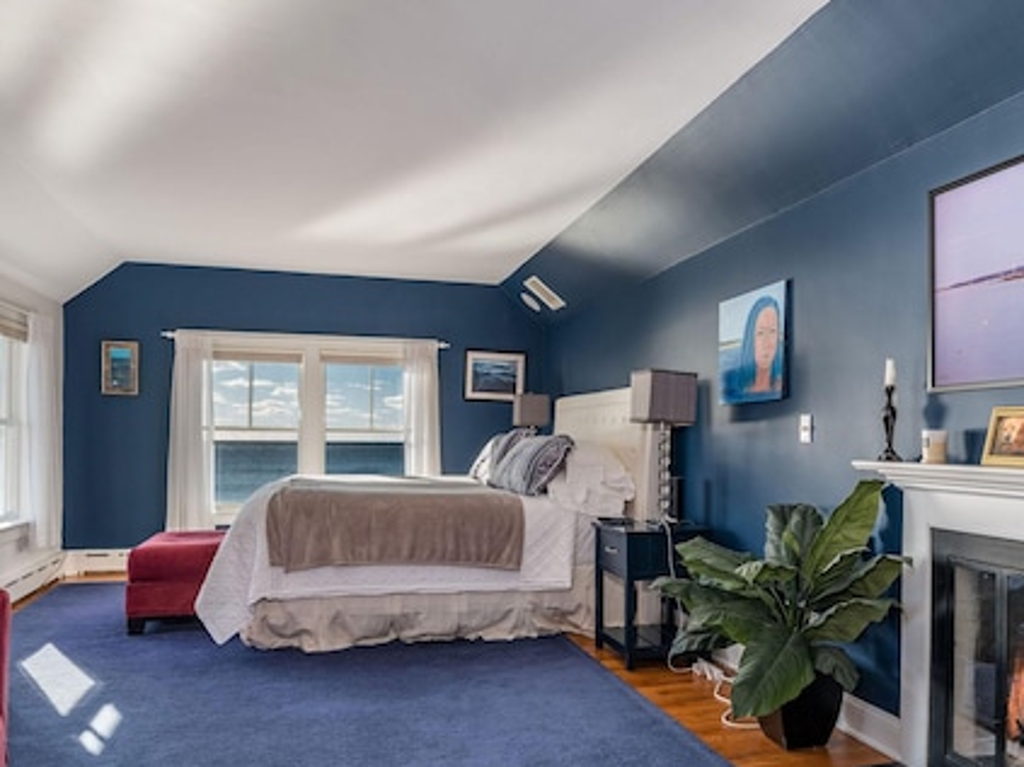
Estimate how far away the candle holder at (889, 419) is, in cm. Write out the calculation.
Edge pixels: (890, 385), (890, 461)
Physical span ≈ 25.8 cm
Apparent span = 461 − 385 = 76 px
Focal length ≈ 820 px
Depth = focal length × physical span ÷ apparent span = 820 × 25.8 ÷ 76 = 278.4 cm
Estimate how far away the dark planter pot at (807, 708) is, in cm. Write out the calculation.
Edge pixels: (770, 740), (840, 685)
Physical span ≈ 31.2 cm
Apparent span = √((840 − 770)² + (740 − 685)²) = 89 px
Depth = focal length × physical span ÷ apparent span = 820 × 31.2 ÷ 89 = 287.5 cm
